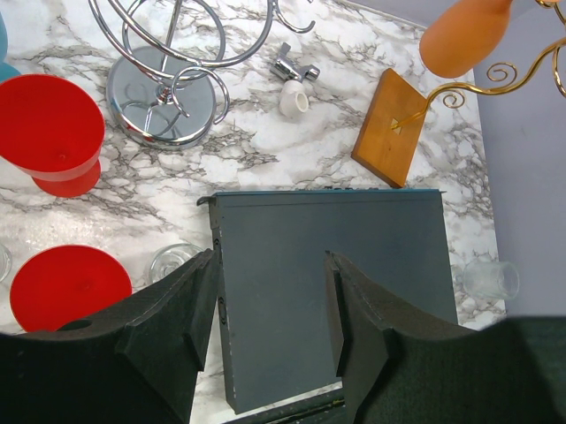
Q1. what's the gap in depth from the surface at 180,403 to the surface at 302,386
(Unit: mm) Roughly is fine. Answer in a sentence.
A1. The gap is 387 mm.

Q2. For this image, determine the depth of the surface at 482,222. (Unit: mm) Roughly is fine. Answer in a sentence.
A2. It's roughly 789 mm from the lens.

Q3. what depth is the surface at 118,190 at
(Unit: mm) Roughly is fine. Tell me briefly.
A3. Approximately 451 mm.

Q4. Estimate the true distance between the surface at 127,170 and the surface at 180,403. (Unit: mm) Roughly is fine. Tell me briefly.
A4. Estimated: 416 mm.

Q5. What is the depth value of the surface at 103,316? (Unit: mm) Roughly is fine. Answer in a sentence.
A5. Its depth is about 79 mm.

